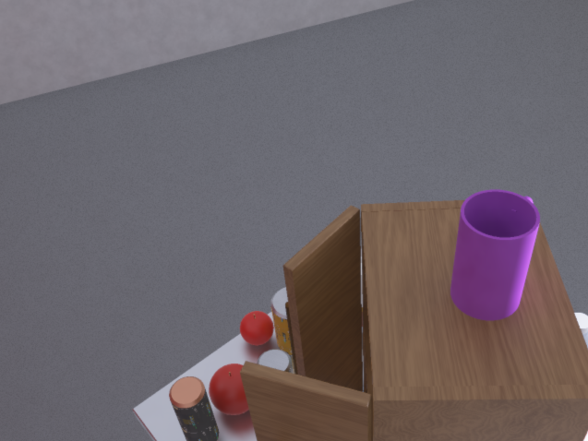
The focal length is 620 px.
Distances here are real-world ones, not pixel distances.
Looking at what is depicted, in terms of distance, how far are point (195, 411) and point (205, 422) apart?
4.0 cm

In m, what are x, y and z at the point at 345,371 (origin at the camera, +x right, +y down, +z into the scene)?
(0.078, 0.227, 0.930)

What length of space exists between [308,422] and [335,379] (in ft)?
1.00

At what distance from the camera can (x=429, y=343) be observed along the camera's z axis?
60.0 centimetres

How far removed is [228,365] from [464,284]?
1.693ft

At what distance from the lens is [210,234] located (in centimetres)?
273.7

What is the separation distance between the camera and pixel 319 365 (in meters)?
0.85

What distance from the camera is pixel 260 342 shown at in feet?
3.57

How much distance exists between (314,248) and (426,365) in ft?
0.64

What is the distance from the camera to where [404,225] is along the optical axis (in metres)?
0.73

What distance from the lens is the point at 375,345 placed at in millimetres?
604

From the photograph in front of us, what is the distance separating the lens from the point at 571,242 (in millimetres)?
2522

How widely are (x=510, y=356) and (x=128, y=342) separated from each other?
6.438 feet

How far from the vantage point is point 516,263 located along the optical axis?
56.2 centimetres

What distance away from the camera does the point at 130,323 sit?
239.8cm

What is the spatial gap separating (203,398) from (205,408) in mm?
23

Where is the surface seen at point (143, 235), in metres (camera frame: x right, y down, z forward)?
(-0.677, 0.069, 2.770)

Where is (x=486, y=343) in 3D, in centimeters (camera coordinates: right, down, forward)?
(18.4, 11.8, 59.5)
